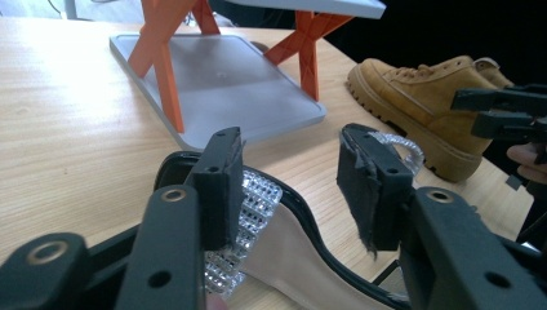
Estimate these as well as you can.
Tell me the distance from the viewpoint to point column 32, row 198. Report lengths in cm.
Close to 21.4 cm.
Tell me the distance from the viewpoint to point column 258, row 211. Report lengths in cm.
Close to 16.2 cm.
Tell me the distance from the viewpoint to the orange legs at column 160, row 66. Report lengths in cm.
Close to 28.8 cm.
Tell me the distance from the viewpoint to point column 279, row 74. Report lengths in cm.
Close to 48.0 cm.
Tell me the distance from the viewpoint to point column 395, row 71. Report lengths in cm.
Close to 47.5 cm.
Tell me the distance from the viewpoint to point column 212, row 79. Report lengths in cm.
Close to 40.2 cm.
